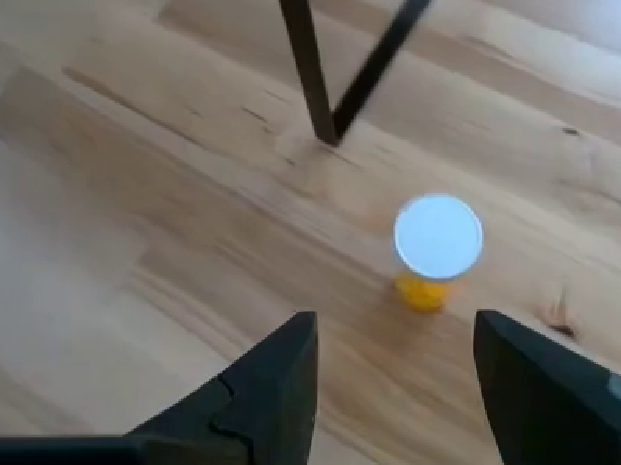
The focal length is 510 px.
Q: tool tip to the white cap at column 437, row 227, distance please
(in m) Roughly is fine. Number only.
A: 0.05
